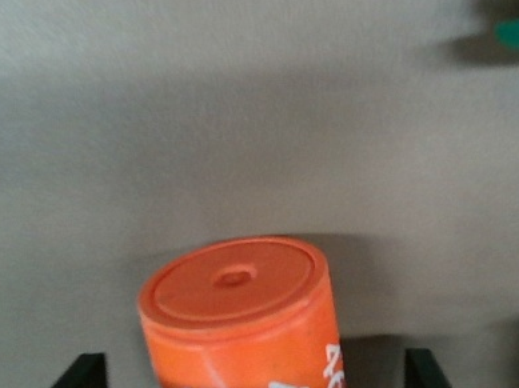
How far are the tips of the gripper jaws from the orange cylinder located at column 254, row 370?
about 2.4 inches
